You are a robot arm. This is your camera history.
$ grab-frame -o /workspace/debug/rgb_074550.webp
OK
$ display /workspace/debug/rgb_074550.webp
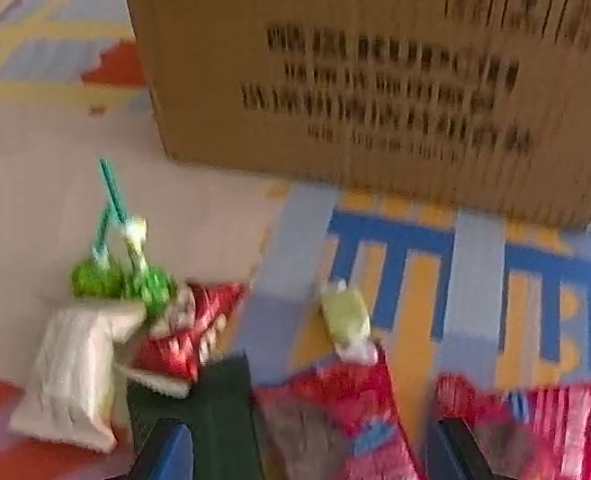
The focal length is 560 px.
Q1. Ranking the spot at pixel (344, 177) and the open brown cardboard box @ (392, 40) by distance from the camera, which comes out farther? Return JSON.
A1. {"value": "spot at pixel (344, 177)"}

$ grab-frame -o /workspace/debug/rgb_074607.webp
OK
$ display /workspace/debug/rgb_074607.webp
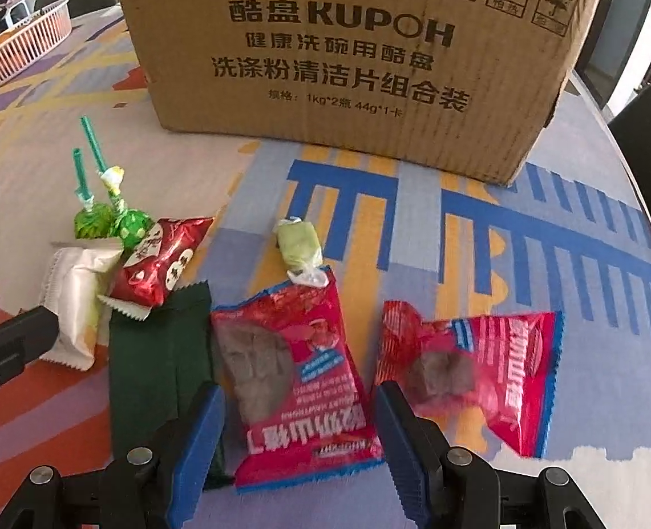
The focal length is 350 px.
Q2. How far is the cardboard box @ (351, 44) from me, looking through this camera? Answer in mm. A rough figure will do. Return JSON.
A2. {"value_mm": 142}

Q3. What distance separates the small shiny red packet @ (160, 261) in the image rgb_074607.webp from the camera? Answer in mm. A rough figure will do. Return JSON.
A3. {"value_mm": 141}

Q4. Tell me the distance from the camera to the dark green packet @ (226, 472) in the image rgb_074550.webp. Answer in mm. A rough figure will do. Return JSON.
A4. {"value_mm": 187}

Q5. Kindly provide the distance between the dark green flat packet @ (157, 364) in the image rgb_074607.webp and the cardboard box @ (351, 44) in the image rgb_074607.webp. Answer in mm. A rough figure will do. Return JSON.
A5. {"value_mm": 166}

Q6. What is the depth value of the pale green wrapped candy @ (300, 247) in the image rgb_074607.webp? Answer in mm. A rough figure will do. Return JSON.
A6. {"value_mm": 153}

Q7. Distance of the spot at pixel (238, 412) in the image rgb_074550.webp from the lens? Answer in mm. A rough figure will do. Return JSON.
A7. {"value_mm": 205}

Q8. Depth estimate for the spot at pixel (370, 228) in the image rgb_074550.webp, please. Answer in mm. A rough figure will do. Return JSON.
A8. {"value_mm": 270}

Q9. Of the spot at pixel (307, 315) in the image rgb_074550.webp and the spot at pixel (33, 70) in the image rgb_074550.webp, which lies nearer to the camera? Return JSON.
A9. {"value": "spot at pixel (307, 315) in the image rgb_074550.webp"}

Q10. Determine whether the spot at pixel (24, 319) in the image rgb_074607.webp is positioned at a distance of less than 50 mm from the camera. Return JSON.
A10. {"value": false}

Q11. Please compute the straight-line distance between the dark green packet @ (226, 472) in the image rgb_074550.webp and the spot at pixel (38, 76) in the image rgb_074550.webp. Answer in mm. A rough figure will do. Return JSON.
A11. {"value_mm": 337}

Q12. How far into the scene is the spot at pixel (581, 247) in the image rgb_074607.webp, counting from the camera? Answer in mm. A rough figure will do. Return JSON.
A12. {"value_mm": 180}

